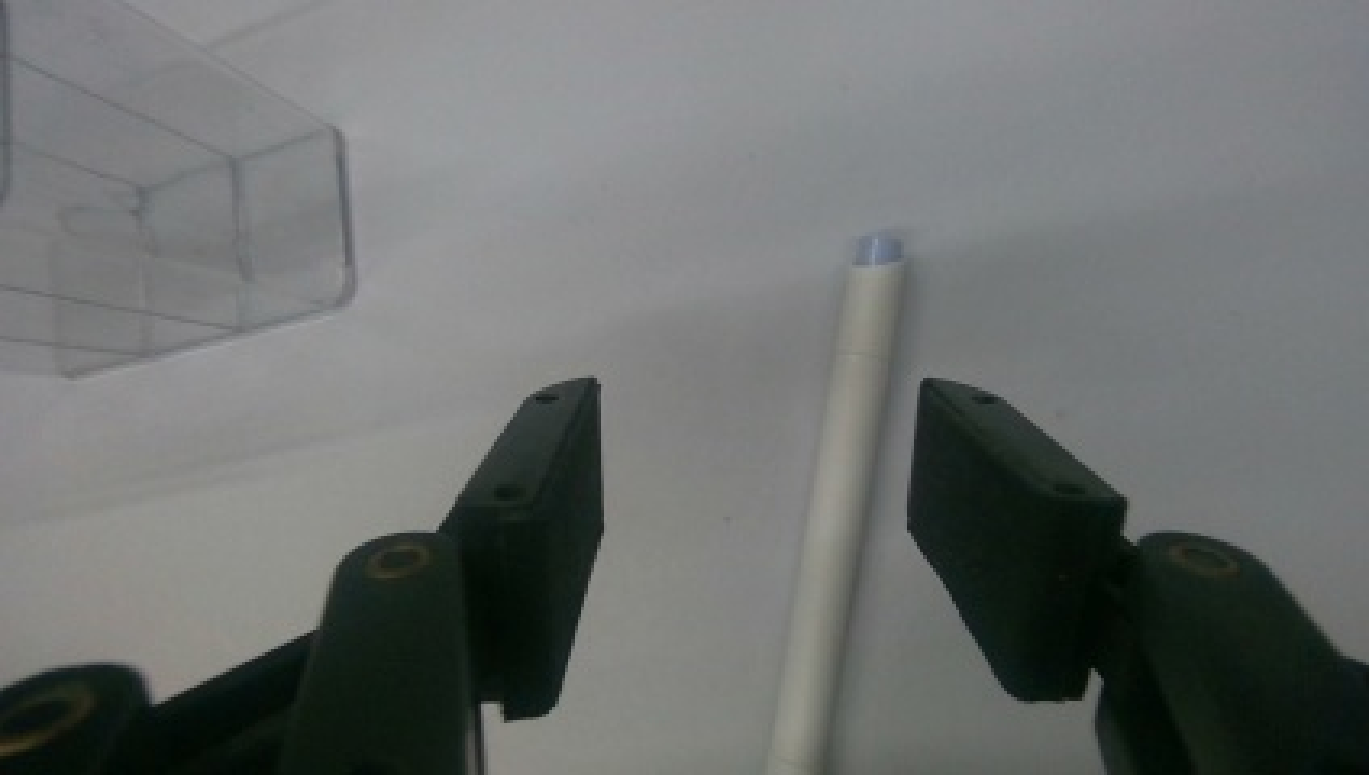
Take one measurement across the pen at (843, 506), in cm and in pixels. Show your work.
Actual size ≈ 1.2 cm
Edge pixels: (811, 501), (865, 510)
Size in pixels = √((865 − 811)² + (510 − 501)²) = 55 px
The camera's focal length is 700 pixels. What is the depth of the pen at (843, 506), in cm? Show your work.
Distance from the camera = focal length × actual size / size in pixels = 700 × 1.2 / 55 = 15.3 cm
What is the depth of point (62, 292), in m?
0.169
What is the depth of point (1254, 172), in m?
0.146
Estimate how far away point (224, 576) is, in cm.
21.4
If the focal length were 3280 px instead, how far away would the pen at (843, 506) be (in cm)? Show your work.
Distance from the camera = focal length × actual size / size in pixels = 3280 × 1.2 / 55 = 71.6 cm
